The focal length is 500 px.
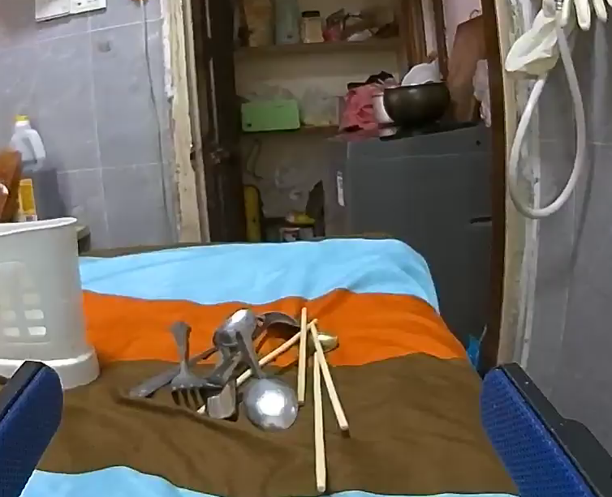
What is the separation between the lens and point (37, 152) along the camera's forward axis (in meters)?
0.893

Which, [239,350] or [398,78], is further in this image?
[398,78]

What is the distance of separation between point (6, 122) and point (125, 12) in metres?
0.366

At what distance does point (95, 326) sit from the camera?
0.469m

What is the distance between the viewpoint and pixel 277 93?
7.321 ft

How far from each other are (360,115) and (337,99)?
0.324 metres

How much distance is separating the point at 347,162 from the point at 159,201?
0.558m

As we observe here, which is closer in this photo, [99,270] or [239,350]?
[239,350]

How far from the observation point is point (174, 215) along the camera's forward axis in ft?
3.325

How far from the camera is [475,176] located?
1.379 metres

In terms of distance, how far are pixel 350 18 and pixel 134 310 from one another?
2.024 metres

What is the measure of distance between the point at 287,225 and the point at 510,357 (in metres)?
1.238

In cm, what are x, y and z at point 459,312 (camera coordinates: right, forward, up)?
(46.7, 146.0, -19.6)

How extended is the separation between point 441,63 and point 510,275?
121.6 centimetres

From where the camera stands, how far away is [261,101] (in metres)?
2.164

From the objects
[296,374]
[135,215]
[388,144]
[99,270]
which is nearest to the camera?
[296,374]

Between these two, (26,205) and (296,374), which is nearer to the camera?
(296,374)

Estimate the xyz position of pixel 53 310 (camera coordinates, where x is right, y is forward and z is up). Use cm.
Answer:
(-19.3, 34.7, -5.0)

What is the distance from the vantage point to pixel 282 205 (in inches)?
87.99

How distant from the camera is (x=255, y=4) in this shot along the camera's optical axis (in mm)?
2092

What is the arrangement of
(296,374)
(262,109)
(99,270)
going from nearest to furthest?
(296,374) < (99,270) < (262,109)

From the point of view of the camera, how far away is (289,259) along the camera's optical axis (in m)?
0.623

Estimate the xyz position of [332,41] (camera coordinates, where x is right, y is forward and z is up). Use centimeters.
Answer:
(13.0, 212.6, 93.3)
